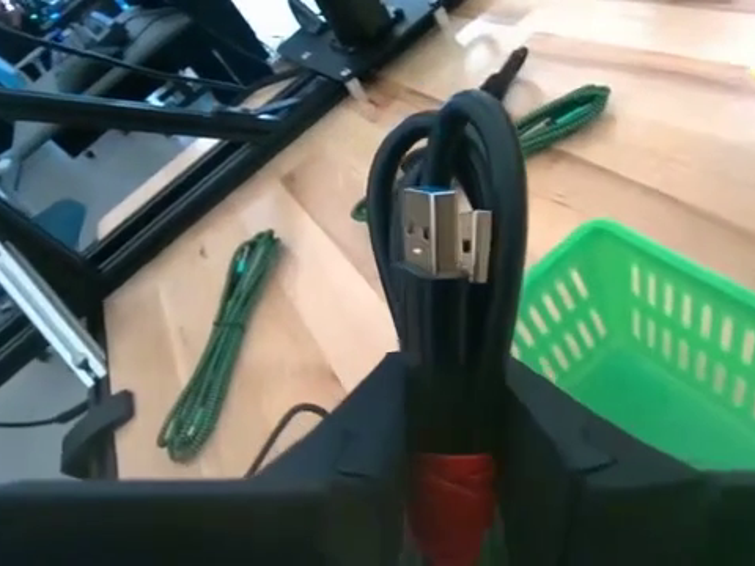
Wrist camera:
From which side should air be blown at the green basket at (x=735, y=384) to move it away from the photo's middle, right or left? left
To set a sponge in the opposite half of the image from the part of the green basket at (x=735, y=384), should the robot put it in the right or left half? left
